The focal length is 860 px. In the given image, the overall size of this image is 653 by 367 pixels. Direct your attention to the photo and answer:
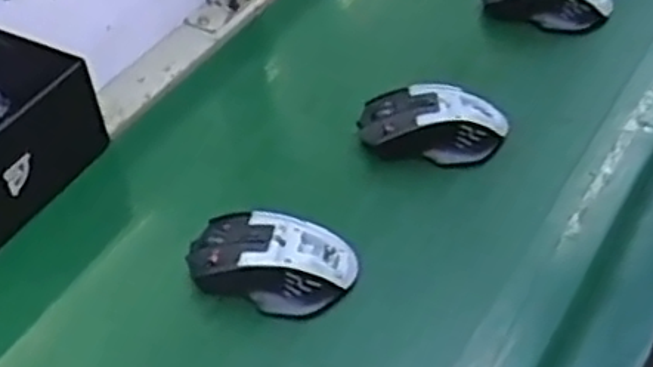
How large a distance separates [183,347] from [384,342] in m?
0.14

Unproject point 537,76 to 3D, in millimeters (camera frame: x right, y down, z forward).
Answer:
(206, -105, 854)

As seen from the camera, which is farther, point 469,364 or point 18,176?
point 18,176

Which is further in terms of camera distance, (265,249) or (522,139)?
(522,139)

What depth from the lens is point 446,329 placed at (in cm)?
59.2

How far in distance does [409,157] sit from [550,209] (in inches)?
4.45

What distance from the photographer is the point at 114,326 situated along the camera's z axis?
0.59 m

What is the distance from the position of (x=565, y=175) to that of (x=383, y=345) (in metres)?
0.21

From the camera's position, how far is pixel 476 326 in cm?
59.6

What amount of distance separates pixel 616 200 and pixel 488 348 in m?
0.17

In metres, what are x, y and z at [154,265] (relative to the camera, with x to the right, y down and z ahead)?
(-0.124, 0.059, 0.622)

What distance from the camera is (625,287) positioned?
0.61 meters

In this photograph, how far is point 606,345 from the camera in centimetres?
57.9

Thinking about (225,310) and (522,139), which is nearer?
(225,310)

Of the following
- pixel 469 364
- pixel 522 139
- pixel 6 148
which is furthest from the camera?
pixel 522 139

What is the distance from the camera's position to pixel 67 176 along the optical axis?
685 millimetres

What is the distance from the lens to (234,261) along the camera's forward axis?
0.59 meters

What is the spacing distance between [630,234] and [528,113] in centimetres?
13.7

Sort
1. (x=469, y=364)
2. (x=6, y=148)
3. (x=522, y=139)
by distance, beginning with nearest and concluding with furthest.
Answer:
(x=469, y=364)
(x=6, y=148)
(x=522, y=139)

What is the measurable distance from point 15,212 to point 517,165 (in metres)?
0.39

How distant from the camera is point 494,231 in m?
0.65

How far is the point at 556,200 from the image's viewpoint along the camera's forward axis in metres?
0.67

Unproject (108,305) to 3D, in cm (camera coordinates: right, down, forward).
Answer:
(-15.2, 8.5, 60.2)
